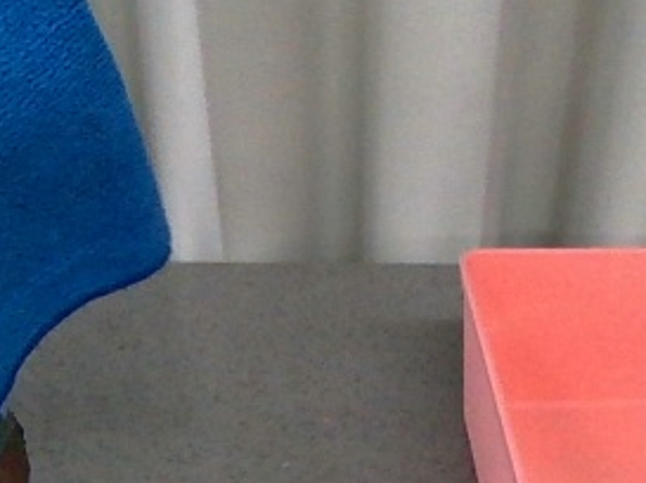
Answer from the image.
please estimate depth for the spot at (318, 216)
[millimetres] Answer in a sentence.
The range from the camera to the spot at (318, 216) is 740 mm.
please estimate depth for the spot at (502, 268)
[millimetres] Answer in a sentence.
The spot at (502, 268) appears at a camera distance of 527 mm.
Is the spot at (192, 53) in excess of 300 mm from the lens? Yes or no?
yes
Compare the spot at (294, 226) with the spot at (275, 375): which one is closer to the camera? Answer in a sentence.
Of the spot at (294, 226) and the spot at (275, 375), nearest the camera position is the spot at (275, 375).
